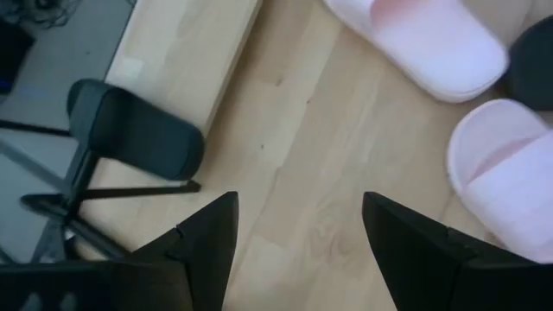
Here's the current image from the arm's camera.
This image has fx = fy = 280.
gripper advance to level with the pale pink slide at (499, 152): 0.165 meters
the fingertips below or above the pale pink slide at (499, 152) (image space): Below
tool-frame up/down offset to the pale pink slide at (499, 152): Down by 0.033 meters
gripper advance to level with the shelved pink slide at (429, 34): 0.246 meters
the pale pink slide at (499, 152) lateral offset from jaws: Right by 0.209 meters
